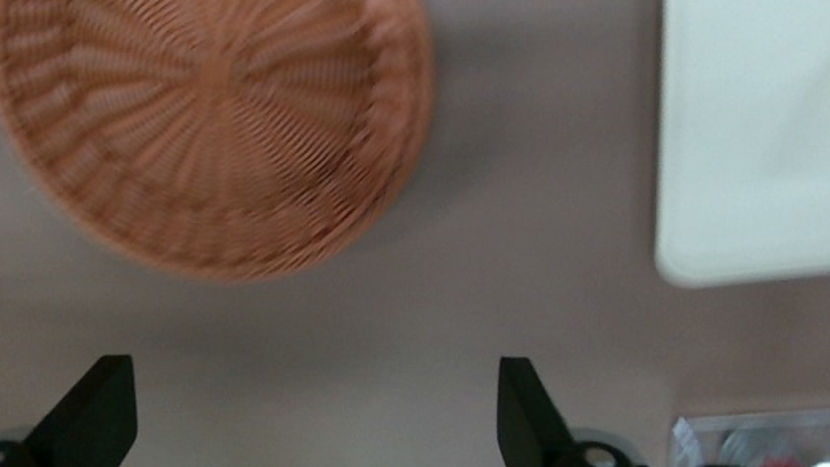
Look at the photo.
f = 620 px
How far is the tray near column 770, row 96 from my fingertips? Give it in centimeters.
42.6
